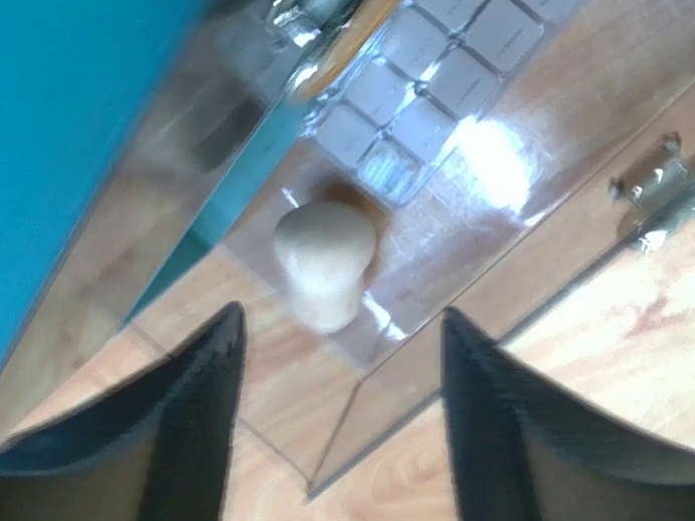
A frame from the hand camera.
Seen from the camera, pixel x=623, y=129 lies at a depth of 0.231 m.
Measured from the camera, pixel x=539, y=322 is 0.274 m away.
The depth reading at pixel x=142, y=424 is 0.082 m.
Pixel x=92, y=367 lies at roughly 0.379 m from the camera.
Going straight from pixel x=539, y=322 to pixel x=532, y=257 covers 0.030 m.
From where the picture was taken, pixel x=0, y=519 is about 0.047 m away.
